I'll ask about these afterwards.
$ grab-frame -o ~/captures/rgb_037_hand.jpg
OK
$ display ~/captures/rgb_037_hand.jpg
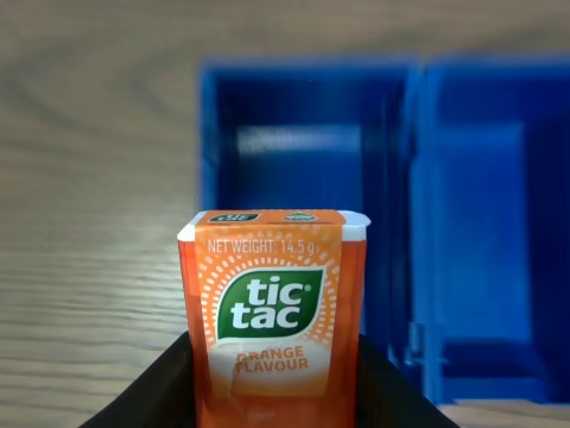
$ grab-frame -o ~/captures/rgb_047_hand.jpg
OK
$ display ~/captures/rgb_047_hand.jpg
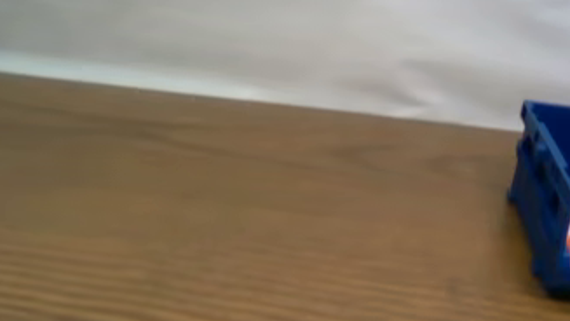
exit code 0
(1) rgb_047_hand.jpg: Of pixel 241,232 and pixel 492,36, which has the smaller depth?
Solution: pixel 241,232
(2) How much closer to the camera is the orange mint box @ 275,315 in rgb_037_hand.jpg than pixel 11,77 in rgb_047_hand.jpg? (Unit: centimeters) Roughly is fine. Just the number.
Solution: 58
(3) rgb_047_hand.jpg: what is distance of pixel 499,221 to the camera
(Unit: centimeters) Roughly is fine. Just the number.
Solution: 44
